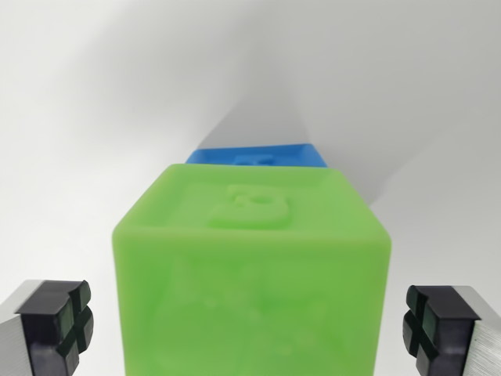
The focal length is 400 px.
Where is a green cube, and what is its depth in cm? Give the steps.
Position in the image: (253, 268)
Edge pixels: (116, 270), (387, 270)
Apparent size = 387 − 116 = 271 px
Actual size ≈ 5.5 cm
Distance from the camera = focal length × actual size ÷ apparent size = 400 × 5.5 ÷ 271 = 8.1 cm
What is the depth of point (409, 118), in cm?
17.3
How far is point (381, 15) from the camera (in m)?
0.161
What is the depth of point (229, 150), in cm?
17.4
